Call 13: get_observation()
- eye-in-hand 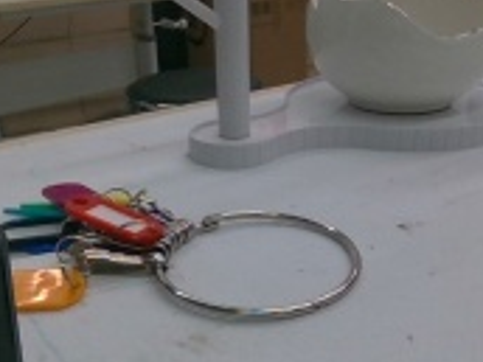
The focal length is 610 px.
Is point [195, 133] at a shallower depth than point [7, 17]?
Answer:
yes
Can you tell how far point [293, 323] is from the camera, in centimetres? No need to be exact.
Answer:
roughly 22 centimeters
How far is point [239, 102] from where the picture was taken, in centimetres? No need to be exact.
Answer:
roughly 38 centimeters
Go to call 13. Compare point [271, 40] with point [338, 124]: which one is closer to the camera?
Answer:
point [338, 124]
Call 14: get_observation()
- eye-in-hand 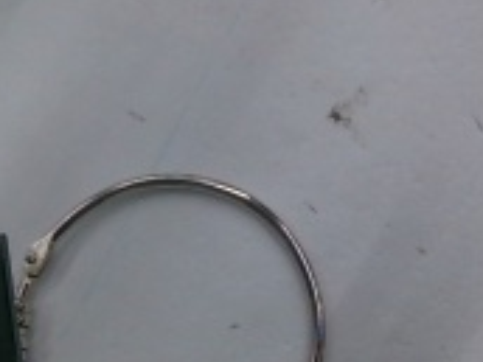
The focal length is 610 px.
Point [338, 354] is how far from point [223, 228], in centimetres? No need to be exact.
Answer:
roughly 5 centimeters
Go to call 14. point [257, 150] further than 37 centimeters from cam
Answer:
no
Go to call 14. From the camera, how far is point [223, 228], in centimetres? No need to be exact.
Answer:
roughly 17 centimeters
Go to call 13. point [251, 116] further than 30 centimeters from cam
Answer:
yes
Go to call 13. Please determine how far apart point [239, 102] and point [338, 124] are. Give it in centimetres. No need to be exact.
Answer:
roughly 7 centimeters
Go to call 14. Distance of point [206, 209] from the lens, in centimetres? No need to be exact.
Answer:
roughly 17 centimeters
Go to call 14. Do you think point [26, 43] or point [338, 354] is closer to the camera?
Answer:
point [338, 354]
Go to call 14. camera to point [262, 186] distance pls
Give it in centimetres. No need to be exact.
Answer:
roughly 17 centimeters
